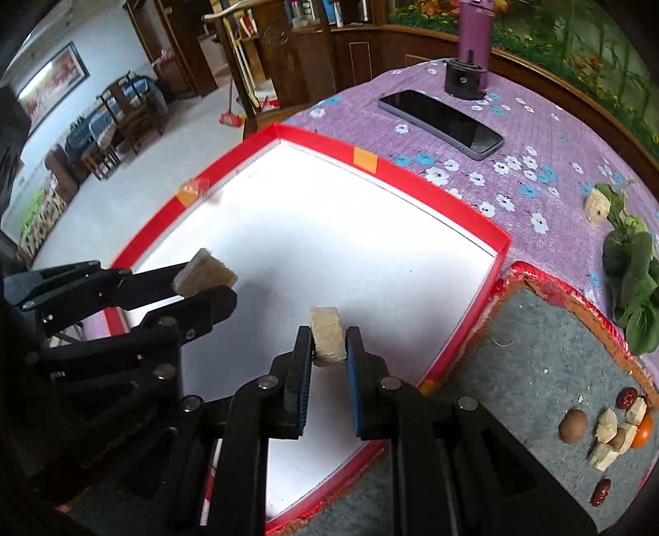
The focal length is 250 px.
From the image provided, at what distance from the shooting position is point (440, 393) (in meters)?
0.126

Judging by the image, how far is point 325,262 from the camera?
0.181 meters

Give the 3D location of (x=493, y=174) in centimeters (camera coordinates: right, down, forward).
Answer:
(17.2, -10.0, 20.6)

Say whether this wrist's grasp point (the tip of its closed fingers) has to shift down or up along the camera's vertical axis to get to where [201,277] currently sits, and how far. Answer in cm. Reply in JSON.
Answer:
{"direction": "up", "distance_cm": 3.3}

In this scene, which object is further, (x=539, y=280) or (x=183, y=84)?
(x=183, y=84)

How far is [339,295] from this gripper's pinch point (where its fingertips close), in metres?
0.045

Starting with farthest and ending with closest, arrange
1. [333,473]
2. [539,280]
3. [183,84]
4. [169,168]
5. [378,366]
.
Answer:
[183,84] → [169,168] → [539,280] → [333,473] → [378,366]

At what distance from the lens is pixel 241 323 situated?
0.168 metres

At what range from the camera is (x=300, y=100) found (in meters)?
0.824

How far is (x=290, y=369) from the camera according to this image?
0.085 meters

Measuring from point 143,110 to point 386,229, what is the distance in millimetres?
3248

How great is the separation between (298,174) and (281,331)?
0.150 meters

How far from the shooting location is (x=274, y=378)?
0.262 feet

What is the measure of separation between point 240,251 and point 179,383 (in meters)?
0.143

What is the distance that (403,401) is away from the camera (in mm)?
68

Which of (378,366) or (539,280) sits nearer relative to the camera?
(378,366)

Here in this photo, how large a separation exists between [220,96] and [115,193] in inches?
66.28

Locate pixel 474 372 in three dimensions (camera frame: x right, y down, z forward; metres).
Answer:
(0.090, 0.061, 0.127)

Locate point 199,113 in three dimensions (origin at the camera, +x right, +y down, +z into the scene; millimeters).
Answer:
(-1457, -1810, 2205)

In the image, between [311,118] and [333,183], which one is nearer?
[333,183]

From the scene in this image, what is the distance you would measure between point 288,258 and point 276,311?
0.137 feet

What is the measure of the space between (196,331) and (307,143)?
21.1 centimetres

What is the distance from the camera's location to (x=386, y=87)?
0.304 m

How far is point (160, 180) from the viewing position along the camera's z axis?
5.442 feet

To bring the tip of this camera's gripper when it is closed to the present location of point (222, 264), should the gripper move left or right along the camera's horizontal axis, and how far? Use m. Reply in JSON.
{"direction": "left", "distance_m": 0.059}

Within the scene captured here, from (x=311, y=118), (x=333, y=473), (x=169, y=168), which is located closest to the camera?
(x=333, y=473)

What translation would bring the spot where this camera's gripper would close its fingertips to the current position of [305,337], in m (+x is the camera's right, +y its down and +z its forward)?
(-0.010, -0.008, -0.023)
